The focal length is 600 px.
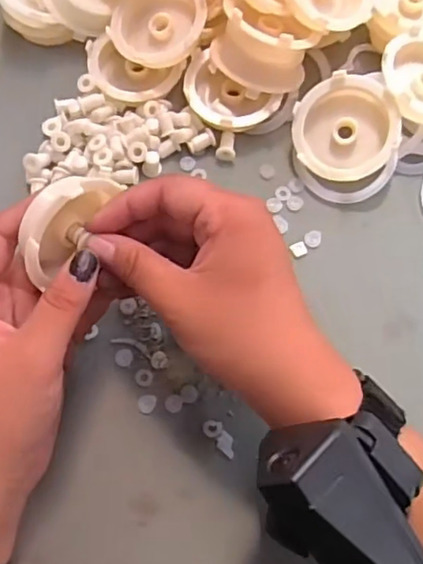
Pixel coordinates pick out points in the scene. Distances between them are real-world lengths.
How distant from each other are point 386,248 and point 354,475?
0.168 metres

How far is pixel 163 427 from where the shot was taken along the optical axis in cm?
30.9

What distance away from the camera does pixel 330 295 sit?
335 millimetres

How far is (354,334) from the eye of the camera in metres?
0.331

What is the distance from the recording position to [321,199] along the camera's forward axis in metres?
0.353

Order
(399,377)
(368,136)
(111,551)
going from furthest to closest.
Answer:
(368,136), (399,377), (111,551)

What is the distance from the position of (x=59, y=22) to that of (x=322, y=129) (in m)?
0.174

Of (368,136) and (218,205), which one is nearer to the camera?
(218,205)

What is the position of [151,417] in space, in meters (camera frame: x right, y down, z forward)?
(-0.031, 0.071, 0.311)

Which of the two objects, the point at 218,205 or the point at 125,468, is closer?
the point at 218,205

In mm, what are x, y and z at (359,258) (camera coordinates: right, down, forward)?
(82, -13, 339)

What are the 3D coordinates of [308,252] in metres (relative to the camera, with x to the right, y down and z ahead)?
(0.055, -0.017, 0.343)

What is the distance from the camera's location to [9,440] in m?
0.245

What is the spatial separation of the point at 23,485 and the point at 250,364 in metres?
0.115

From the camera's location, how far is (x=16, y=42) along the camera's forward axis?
0.386 m

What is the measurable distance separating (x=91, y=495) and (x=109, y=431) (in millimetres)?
32

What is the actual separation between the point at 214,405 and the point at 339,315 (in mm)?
85

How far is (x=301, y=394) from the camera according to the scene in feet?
0.768

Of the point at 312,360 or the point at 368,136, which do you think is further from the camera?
the point at 368,136

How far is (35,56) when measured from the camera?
0.387 metres

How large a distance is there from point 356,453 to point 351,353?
0.412 ft

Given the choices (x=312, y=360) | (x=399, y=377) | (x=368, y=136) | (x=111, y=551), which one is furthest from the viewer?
(x=368, y=136)

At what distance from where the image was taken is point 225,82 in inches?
14.33
